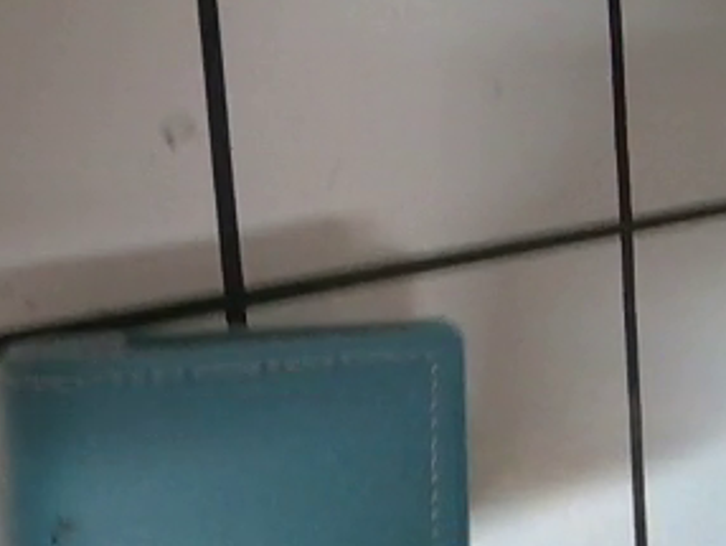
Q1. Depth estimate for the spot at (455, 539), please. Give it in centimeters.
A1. 17.7 cm

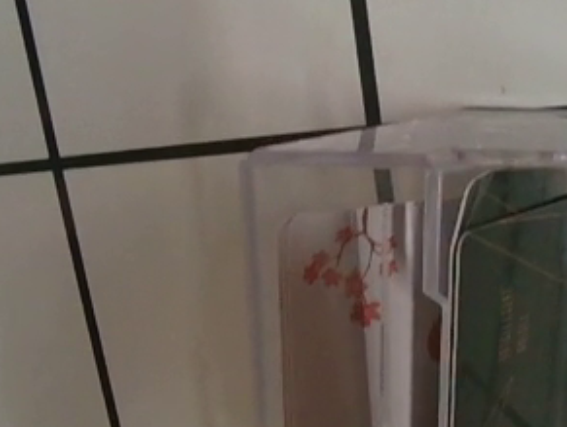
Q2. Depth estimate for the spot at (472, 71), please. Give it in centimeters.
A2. 17.4 cm

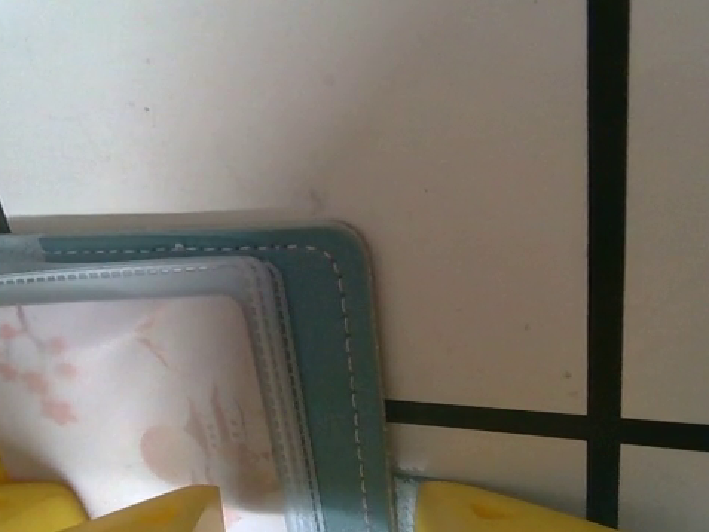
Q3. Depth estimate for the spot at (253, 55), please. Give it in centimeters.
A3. 7.6 cm

